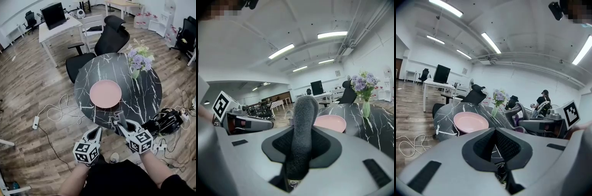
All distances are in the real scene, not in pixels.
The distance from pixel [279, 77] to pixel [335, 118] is 16 ft.
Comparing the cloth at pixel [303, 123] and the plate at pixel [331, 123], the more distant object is the plate.
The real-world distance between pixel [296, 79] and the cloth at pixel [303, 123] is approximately 19 ft.
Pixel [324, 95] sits 5 ft from the camera.
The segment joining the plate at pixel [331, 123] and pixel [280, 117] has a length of 10 ft.
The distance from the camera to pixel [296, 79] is 18 ft.
